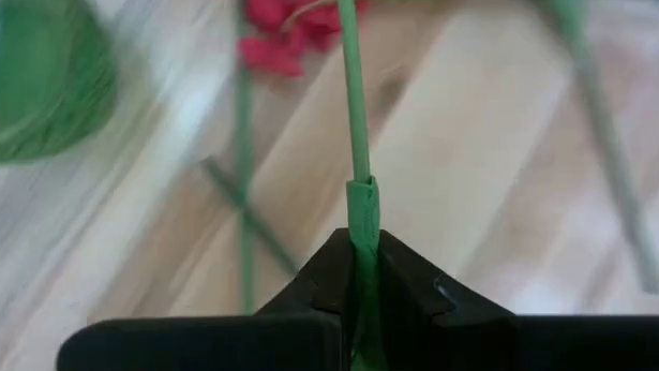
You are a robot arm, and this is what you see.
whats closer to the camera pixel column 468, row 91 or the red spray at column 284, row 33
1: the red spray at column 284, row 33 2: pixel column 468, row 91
1
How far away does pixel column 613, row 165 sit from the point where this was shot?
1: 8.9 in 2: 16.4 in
1
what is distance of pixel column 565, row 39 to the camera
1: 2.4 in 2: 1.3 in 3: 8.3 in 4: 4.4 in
3
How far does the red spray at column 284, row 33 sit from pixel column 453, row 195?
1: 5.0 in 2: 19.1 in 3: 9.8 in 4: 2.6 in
1
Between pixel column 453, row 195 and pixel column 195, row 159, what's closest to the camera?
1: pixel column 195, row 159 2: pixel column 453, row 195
1
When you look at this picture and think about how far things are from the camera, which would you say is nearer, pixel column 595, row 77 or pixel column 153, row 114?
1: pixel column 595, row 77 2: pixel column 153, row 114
2
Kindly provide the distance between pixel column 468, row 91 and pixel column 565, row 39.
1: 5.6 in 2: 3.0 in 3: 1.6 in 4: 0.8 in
2
